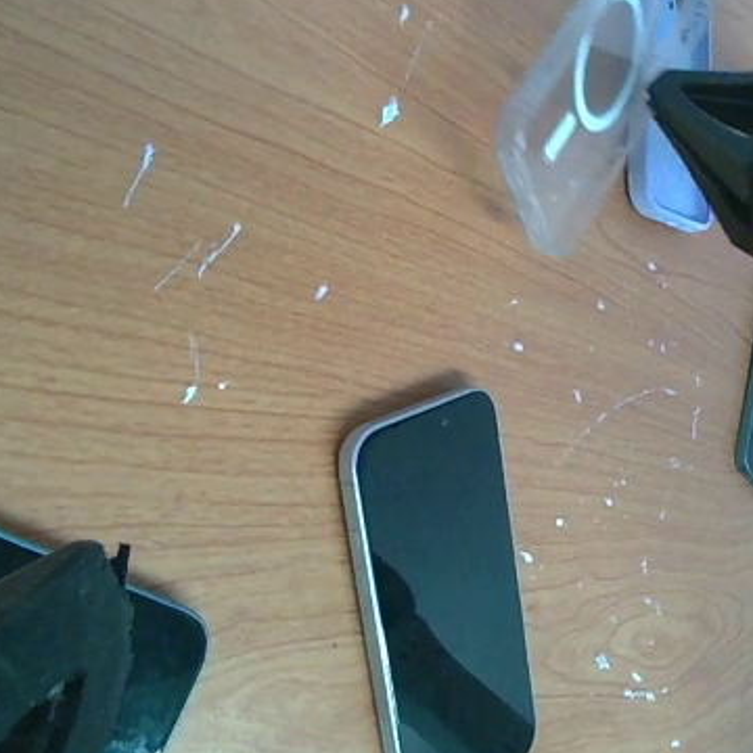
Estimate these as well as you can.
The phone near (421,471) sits 18 centimeters from the gripper's fingertips.
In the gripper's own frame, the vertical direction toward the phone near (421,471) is down.
